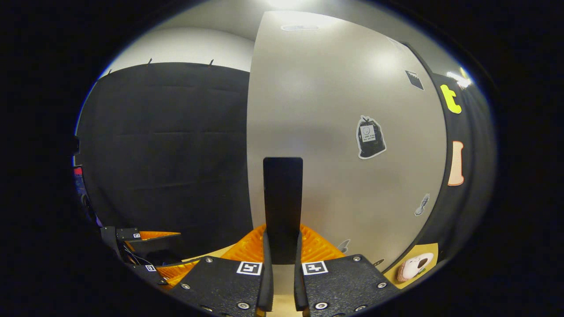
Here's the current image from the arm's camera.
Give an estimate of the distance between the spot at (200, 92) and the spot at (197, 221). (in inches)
Roughly 27.1 in
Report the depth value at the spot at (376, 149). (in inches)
Roughly 4.7 in
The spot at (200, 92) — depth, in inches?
Roughly 19.6 in
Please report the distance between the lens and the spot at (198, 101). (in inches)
Roughly 19.9 in
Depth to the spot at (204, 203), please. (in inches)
Roughly 22.0 in
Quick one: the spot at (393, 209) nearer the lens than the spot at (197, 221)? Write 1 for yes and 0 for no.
1
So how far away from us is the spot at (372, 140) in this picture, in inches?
Roughly 4.8 in
